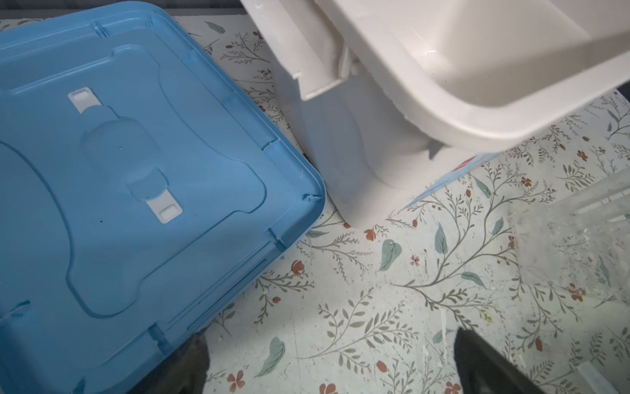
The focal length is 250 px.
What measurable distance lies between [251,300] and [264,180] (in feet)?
0.336

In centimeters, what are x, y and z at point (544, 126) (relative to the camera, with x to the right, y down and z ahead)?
(8.8, -2.5, 9.1)

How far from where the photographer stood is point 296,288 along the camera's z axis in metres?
0.219

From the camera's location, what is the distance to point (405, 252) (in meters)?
0.246

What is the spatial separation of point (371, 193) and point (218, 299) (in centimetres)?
14.2

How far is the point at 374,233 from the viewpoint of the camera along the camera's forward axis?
0.819 feet

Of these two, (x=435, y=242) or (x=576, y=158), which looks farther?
(x=576, y=158)

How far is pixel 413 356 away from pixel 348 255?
0.312ft

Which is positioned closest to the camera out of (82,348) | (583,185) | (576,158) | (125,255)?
(82,348)

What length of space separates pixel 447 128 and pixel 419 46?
361mm

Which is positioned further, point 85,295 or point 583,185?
point 583,185

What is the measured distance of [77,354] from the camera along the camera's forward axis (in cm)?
18.1

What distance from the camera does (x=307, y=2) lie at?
0.124m

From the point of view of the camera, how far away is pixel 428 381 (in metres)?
0.200

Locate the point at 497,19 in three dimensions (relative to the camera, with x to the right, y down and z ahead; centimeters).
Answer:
(23.0, -20.9, 30.6)

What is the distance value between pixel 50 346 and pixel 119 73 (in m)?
0.240

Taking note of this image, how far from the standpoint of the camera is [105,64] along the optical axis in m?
0.286

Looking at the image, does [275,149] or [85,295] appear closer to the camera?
[85,295]

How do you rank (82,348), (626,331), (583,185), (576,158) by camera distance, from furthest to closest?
(576,158), (583,185), (626,331), (82,348)

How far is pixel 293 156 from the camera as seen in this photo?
269mm

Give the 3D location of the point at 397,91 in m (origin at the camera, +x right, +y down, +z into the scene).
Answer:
(0.030, -0.035, 0.090)

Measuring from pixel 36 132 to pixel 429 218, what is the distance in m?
0.378

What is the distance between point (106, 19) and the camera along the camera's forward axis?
1.007 ft
